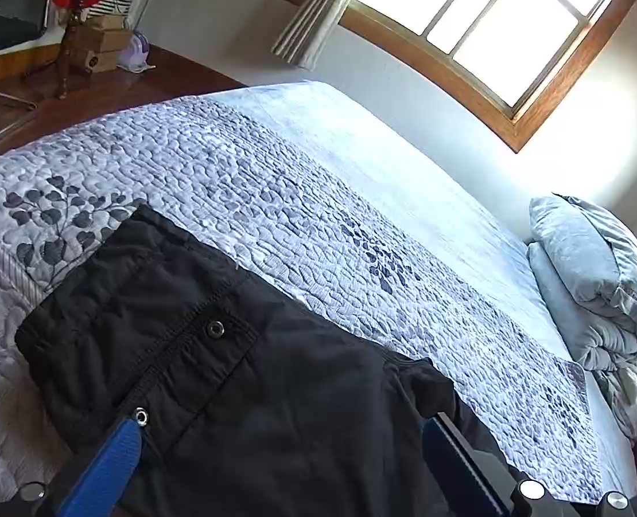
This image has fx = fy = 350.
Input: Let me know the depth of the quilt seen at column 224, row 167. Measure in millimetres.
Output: 498 millimetres
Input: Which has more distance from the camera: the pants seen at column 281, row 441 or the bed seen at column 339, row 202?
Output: the bed
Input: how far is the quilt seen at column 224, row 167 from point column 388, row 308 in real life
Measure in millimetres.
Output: 310 millimetres
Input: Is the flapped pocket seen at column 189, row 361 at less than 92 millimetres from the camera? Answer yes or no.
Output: no
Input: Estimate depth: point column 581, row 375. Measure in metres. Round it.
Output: 0.78 metres
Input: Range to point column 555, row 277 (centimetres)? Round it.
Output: 115 centimetres
